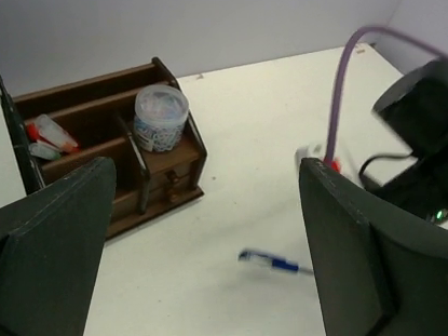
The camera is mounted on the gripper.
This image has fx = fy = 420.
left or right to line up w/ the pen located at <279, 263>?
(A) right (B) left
(A) right
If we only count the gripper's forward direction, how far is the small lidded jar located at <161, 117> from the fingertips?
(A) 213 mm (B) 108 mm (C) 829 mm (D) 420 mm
(A) 213 mm
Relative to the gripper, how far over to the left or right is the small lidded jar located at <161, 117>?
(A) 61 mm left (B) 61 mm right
(A) 61 mm left
